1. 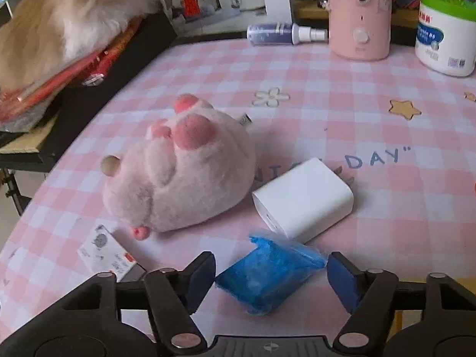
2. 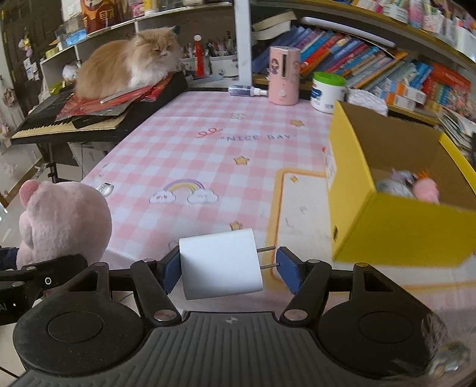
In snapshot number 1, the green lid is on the right.
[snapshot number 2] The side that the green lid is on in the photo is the right.
